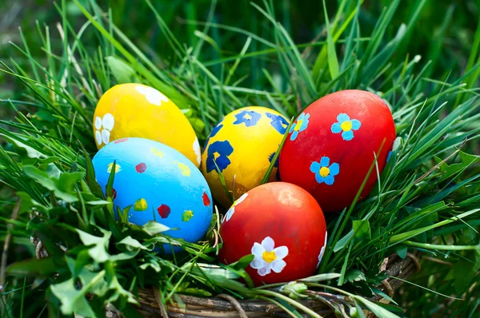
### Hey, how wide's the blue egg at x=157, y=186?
My estimate is 3.6 centimeters.

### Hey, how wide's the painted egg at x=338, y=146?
My estimate is 4.4 centimeters.

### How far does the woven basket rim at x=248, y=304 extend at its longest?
I'd guess 15.2 centimeters.

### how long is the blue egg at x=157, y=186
About 5.6 centimeters.

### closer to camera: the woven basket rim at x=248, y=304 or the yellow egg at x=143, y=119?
The woven basket rim is nearer.

